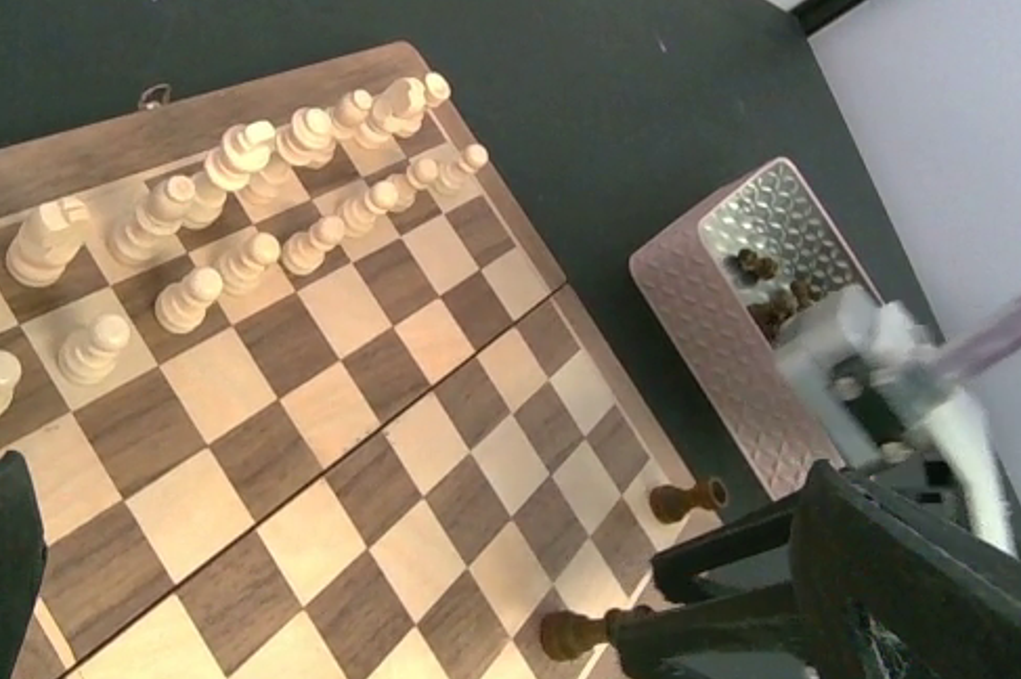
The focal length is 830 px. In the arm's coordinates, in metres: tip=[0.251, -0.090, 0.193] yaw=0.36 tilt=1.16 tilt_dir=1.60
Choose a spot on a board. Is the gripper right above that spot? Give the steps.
Board: pixel (227, 418)
Going straight down, the gripper lands at: (38, 653)
Error right in the image: about 0.041 m
Error up in the image: about 0.072 m
Image right, in the arm's axes = (cos(yaw), sin(yaw)) = (cos(0.36), sin(0.36)) = (0.936, 0.352)
Image up, in the arm's axes = (-sin(yaw), cos(yaw)) = (-0.352, 0.936)
Move = error right * image right + error up * image up = 0.041 * (0.936, 0.352) + 0.072 * (-0.352, 0.936) = (0.013, 0.082) m
New position = tip + move = (0.251, -0.090) + (0.013, 0.082) = (0.264, -0.008) m
Distance to move = sqrt(0.013^2 + 0.082^2) = 0.083 m
Lined up (within 0.02 m)? 0.083 >= 0.02, so no
